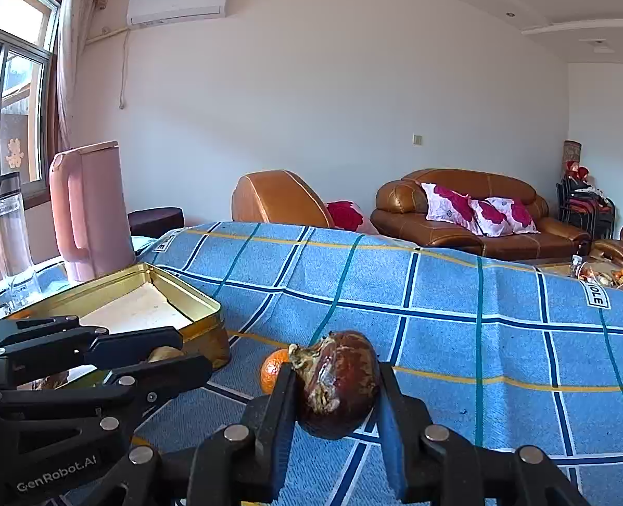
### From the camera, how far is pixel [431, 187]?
2.44 m

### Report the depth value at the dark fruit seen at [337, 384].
0.09 m

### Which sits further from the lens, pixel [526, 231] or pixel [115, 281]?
pixel [526, 231]

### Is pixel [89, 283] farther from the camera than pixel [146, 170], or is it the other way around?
pixel [146, 170]

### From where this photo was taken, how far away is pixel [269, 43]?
2.18 m

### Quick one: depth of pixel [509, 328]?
0.27 m

